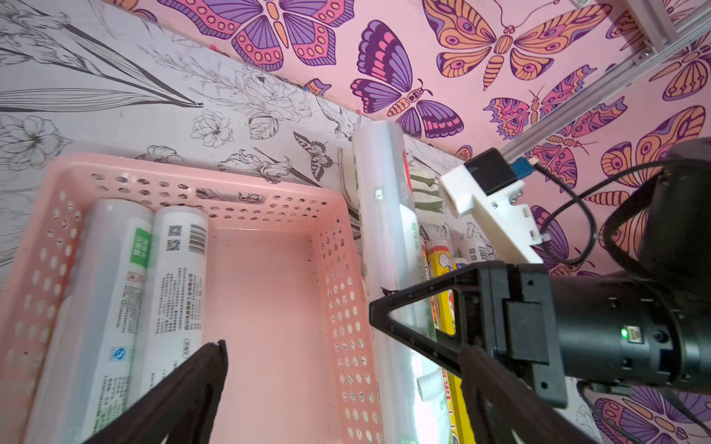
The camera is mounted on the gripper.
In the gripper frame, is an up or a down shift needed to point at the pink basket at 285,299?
down
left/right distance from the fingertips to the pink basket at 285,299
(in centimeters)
7.0 cm to the left
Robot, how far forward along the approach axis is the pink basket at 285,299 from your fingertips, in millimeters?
around 161 mm
